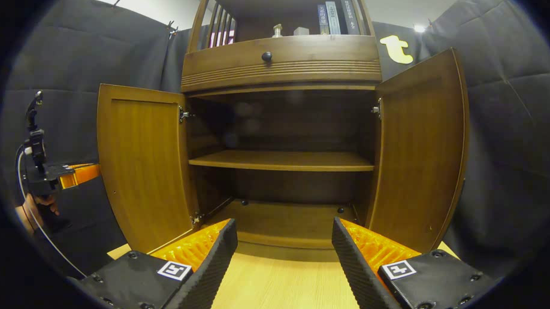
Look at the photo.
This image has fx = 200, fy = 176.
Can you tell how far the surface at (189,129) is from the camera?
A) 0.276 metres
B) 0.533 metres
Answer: B
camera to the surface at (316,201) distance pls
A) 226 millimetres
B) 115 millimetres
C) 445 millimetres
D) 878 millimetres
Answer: D
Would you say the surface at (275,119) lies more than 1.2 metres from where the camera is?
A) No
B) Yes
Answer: A
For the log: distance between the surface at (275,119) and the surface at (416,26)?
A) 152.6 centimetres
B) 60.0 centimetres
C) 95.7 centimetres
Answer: A
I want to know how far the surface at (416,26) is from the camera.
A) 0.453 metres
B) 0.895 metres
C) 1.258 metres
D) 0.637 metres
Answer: B
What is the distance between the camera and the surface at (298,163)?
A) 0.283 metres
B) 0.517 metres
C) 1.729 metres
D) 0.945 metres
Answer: B
